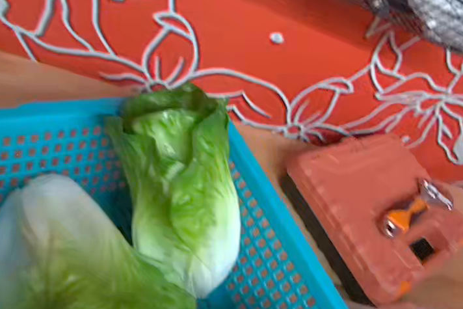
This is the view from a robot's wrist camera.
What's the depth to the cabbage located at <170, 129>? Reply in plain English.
The camera sees the cabbage located at <170, 129> at a depth of 33.5 cm.

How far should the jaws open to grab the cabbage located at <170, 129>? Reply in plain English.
The estimated width of the cabbage located at <170, 129> is 8.3 cm.

